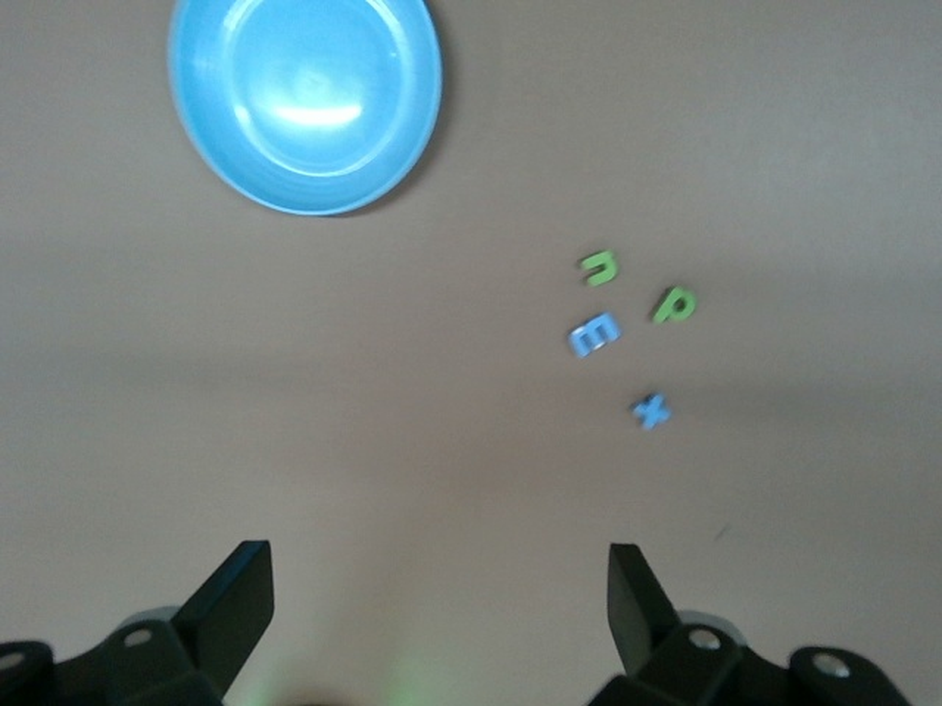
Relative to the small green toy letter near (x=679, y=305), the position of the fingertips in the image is lower.
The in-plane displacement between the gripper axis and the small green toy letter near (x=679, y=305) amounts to 7 in right and 3 in up.
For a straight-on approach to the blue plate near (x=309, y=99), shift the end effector 5 in left and 9 in up.
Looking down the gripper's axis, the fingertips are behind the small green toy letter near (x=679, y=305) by 12 in.
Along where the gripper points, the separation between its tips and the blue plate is 12 in.
